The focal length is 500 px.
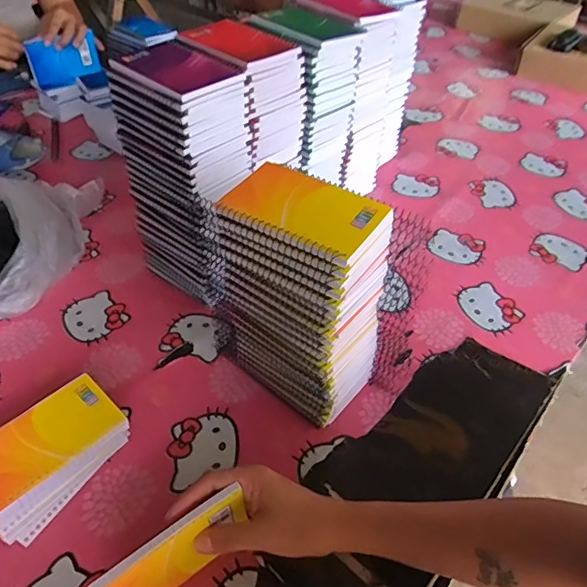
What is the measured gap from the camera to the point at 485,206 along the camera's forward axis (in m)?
0.853

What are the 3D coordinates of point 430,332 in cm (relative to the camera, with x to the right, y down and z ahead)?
(17.6, 4.9, 63.5)

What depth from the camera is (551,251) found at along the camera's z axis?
765 millimetres

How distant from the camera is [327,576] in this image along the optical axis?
439 millimetres

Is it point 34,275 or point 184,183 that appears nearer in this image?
point 184,183

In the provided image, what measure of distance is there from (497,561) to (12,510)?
0.412m

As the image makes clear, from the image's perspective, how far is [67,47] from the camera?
1.007m

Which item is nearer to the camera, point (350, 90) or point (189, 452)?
point (189, 452)

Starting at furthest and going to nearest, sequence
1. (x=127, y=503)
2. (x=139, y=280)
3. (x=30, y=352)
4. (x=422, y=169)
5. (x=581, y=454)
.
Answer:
(x=581, y=454), (x=422, y=169), (x=139, y=280), (x=30, y=352), (x=127, y=503)

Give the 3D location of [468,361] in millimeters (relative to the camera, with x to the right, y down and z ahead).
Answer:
(214, 82, 604)

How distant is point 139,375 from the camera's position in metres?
0.589

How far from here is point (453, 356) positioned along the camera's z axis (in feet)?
1.999

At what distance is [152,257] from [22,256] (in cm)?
15.7

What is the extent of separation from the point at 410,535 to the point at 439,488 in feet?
0.330

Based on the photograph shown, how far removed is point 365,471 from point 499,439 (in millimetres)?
152

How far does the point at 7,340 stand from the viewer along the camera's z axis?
626 mm

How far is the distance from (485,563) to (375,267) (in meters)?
0.262

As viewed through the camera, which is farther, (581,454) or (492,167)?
(581,454)

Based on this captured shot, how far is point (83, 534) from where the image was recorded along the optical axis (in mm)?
466

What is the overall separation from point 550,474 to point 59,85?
159.4cm

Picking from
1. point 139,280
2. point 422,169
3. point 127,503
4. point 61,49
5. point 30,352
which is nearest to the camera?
point 127,503

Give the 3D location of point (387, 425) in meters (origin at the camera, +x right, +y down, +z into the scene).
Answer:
(0.103, 0.144, 0.545)

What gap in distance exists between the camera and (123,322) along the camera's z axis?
647 millimetres
